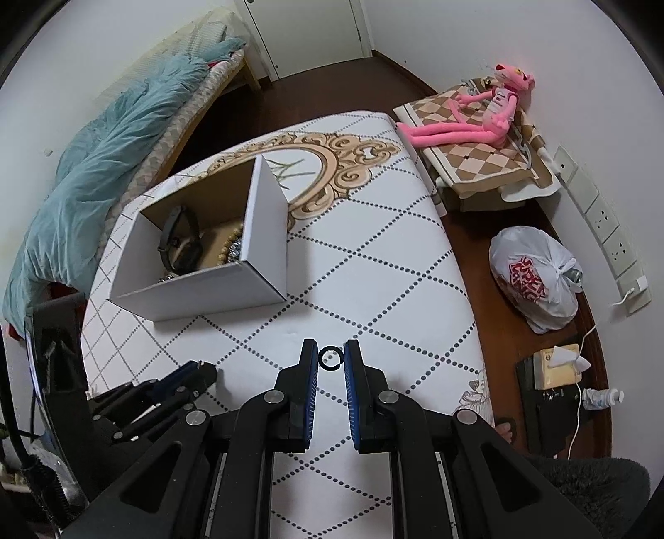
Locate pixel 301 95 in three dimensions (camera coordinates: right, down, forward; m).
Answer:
(-0.187, -1.257, 1.378)

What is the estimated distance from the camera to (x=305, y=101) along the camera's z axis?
51.43 inches

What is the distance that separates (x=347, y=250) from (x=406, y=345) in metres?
0.095

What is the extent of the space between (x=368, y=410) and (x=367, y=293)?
0.134 m

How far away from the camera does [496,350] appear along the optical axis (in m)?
0.521

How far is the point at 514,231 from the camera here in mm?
530

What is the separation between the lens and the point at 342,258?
219 millimetres

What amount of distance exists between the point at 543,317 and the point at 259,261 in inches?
24.49

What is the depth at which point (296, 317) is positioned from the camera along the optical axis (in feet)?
0.676

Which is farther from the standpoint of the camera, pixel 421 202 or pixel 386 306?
pixel 421 202

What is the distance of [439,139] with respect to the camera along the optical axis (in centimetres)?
56.4

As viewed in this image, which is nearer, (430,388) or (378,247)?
(430,388)

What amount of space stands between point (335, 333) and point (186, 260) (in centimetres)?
18.2

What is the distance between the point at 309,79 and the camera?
1.518m

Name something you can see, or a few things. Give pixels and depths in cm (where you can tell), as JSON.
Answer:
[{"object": "black ring", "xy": [330, 359]}, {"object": "box", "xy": [207, 286], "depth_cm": 17.8}, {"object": "white plastic bag", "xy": [535, 282], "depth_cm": 39.7}, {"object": "teal blanket", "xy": [95, 187]}, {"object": "pink plush toy", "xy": [477, 120], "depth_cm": 57.5}]

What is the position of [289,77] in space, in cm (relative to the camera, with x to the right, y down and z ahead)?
(-35.2, -177.3, 166.9)

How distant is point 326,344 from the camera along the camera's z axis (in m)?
0.190
